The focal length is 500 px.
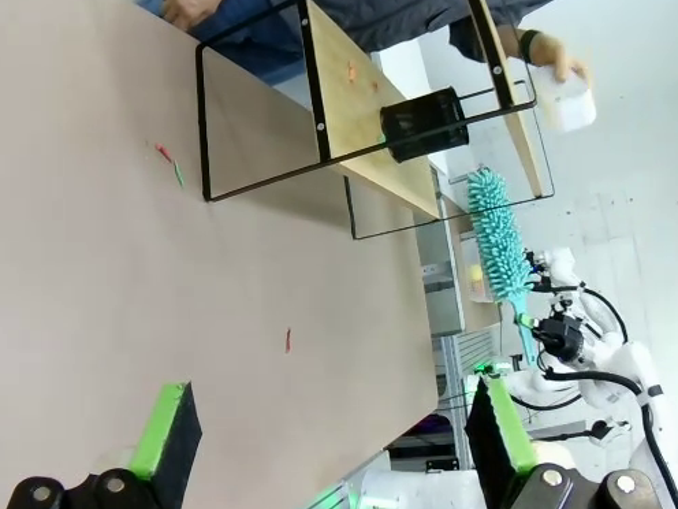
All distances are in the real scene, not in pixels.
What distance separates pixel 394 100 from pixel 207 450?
543 millimetres

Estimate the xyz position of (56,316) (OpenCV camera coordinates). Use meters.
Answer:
(-0.220, 0.049, 0.342)

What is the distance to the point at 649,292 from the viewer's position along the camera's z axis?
3009 millimetres

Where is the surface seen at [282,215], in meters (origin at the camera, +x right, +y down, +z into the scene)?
(-0.078, -0.054, 0.682)

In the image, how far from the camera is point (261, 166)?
65.8cm

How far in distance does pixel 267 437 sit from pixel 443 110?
46.7cm

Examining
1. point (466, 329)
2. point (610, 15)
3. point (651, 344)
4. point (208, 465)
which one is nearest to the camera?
point (208, 465)

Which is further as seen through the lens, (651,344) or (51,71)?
(651,344)

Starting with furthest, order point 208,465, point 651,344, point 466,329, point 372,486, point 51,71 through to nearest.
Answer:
point 651,344, point 466,329, point 372,486, point 208,465, point 51,71

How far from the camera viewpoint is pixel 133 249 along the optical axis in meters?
0.43

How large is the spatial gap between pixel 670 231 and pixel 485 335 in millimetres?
1700

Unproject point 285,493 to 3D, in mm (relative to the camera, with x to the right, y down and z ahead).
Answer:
(-63, 294, 559)

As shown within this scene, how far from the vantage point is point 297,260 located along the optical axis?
0.70 m

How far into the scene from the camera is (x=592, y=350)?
1002mm

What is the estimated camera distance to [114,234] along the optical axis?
1.349 ft

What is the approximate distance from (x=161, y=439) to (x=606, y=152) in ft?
12.66

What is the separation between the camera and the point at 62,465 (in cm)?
31.2

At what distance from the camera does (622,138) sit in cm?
323.1

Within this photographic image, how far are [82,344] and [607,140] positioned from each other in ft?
12.46

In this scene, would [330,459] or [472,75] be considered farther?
[472,75]

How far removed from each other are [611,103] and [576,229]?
40.78 inches

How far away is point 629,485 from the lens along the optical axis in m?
0.09

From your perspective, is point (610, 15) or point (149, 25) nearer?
point (149, 25)
